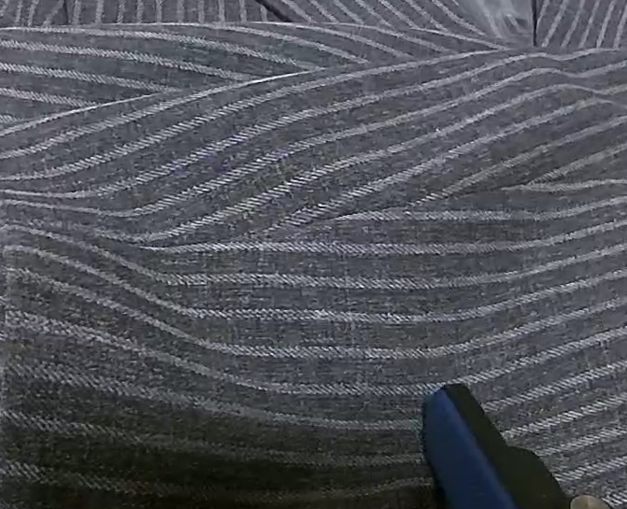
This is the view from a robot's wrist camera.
Q: The spot at pixel (543, 324) closer than the spot at pixel (354, 476)?
A: no
Q: How far away from the viewer does the spot at pixel (149, 193) sit? Tell me briefly.
A: It's roughly 12.3 centimeters from the lens.
Q: camera to the spot at pixel (43, 172) distance pls
Tell me briefly.
A: About 12.0 centimeters.
